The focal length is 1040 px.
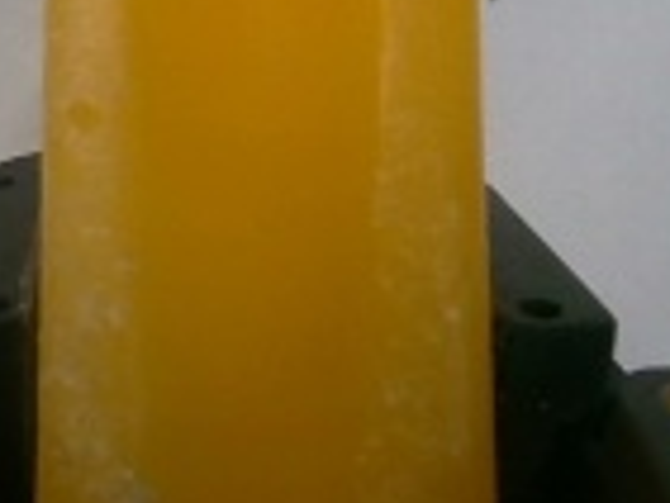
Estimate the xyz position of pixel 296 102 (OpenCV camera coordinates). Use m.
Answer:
(-0.003, -0.010, 0.073)

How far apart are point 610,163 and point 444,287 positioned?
0.079 meters

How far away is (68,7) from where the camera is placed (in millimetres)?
73

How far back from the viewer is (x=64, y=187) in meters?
0.072

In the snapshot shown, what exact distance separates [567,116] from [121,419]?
94mm

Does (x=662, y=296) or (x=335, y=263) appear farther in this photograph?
(x=662, y=296)

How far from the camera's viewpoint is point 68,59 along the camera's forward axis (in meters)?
0.073

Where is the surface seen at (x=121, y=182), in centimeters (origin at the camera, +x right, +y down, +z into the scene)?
(-1.5, -0.5, 7.1)

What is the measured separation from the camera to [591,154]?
5.76 inches

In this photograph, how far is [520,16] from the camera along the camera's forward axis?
0.147 meters

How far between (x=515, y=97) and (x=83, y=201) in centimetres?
8.6

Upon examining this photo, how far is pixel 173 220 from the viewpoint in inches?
2.80

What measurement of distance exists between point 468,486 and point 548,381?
0.049 feet

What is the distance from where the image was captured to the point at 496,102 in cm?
14.4

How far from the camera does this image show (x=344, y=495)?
2.78 inches

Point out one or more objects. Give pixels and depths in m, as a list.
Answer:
- bar [263, 54]: 0.073 m

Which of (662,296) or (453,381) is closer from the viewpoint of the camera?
(453,381)
